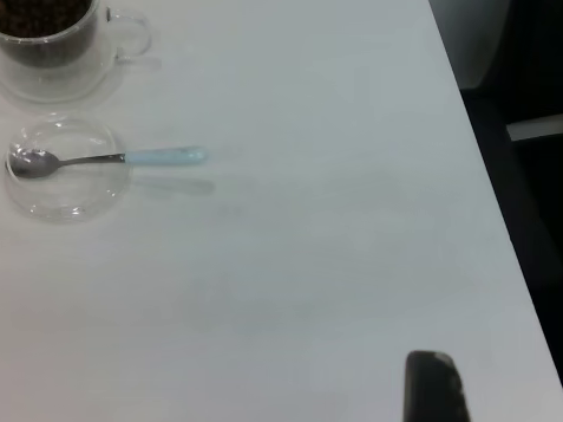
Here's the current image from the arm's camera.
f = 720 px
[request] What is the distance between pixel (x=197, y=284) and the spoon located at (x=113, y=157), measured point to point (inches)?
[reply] Approx. 4.7 in
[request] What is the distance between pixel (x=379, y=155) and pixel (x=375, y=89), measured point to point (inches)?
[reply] Approx. 2.6 in
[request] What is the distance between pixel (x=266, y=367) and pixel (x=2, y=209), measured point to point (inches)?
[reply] Approx. 8.5 in
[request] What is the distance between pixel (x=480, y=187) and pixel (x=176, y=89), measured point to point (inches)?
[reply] Approx. 10.0 in
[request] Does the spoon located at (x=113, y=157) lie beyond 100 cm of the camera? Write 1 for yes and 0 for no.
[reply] 0
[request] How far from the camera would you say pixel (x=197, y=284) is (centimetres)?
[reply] Approx. 49.8 cm
